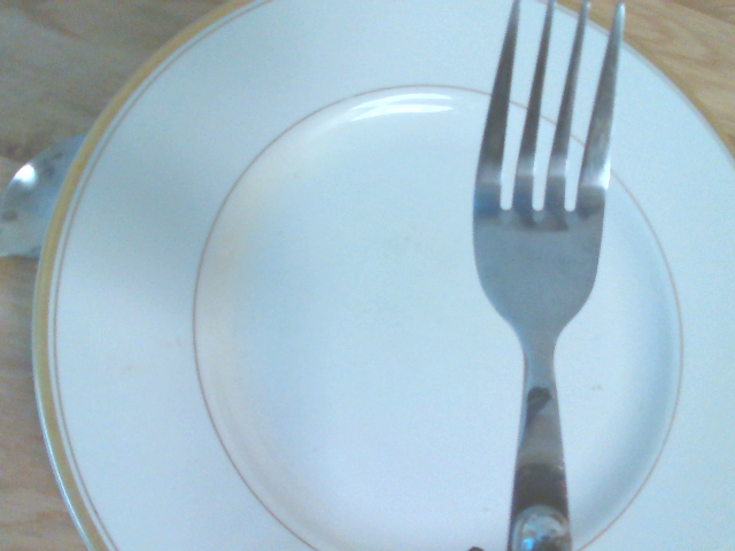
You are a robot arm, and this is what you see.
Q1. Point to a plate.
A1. x=346, y=299

